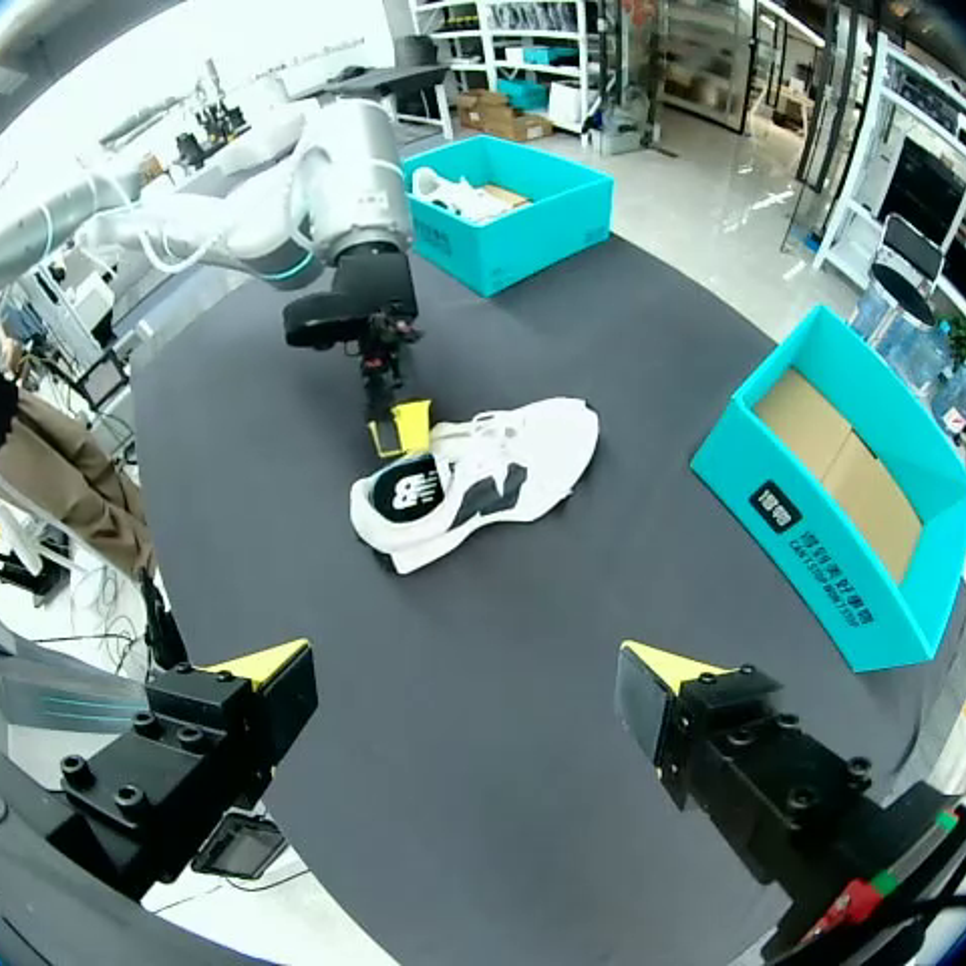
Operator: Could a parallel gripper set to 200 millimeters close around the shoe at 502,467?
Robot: yes
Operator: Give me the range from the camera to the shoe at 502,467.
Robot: 413 millimeters
